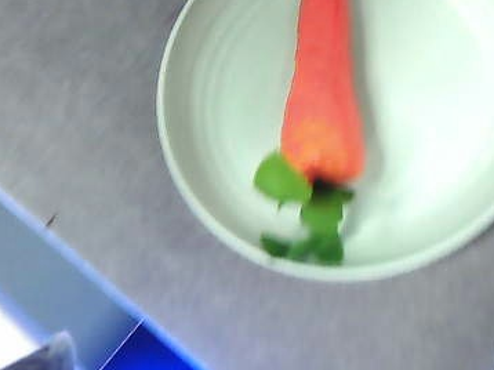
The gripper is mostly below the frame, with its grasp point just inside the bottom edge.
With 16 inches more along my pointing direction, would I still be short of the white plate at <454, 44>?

nope

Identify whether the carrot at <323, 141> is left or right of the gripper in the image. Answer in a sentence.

Aligning the TCP with the carrot at <323, 141> requires a shift to the right.

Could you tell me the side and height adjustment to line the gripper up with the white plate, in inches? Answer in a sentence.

To aim the arm at the white plate, jog it 3.4 inches to the right and 1.9 inches up.

